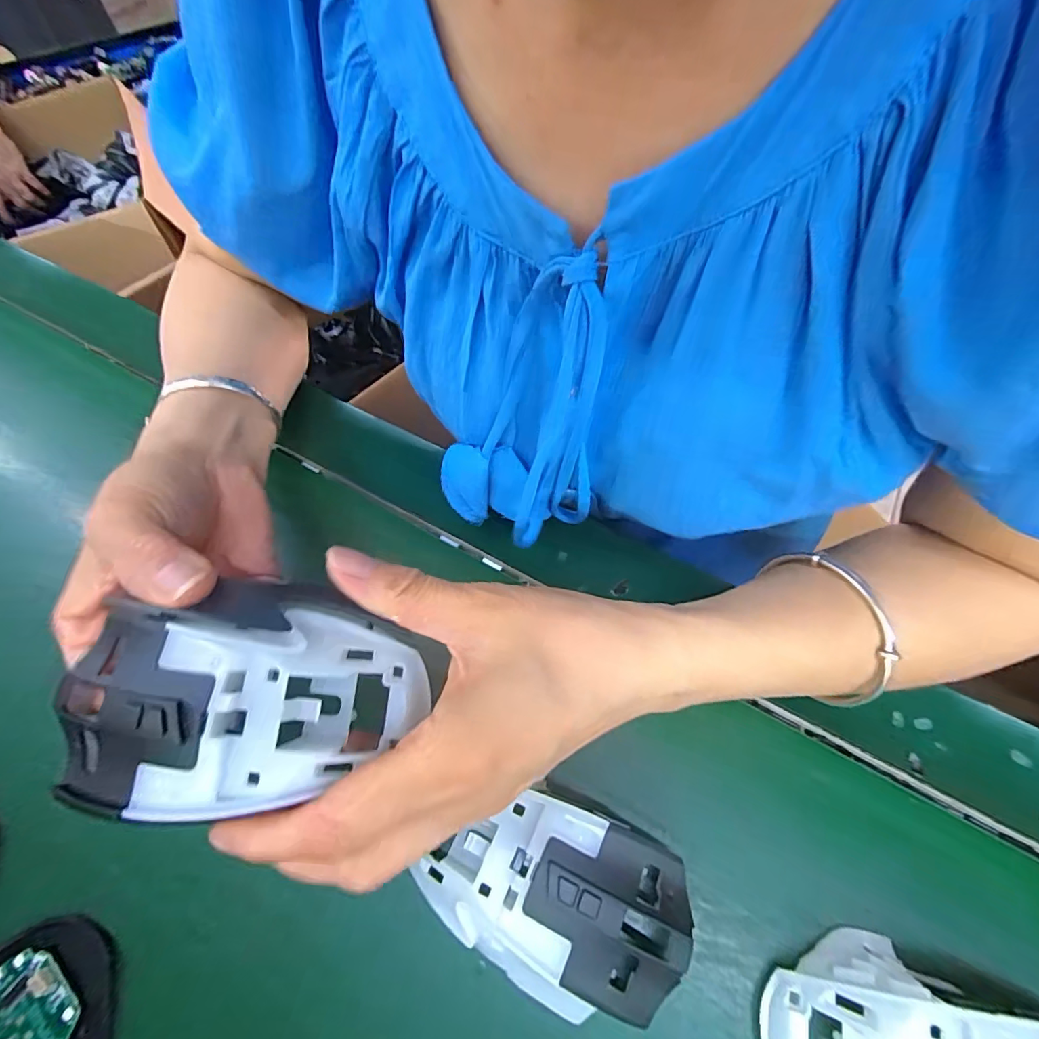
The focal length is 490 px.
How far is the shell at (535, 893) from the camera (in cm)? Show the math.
Endpoints: (464, 829), (679, 984)
Actual span ≈ 10.2 cm
Span in the image = √((679 - 464)² + (984 - 829)²) = 265 px
Depth = focal length · actual span / span in the image = 490 · 10.2 / 265 = 18.9 cm
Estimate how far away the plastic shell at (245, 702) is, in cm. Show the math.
Endpoints: (53, 702), (432, 702)
Actual span ≈ 11.9 cm
Span in the image = 432 - 53 = 379 px
Depth = focal length · actual span / span in the image = 490 · 11.9 / 379 = 15.4 cm
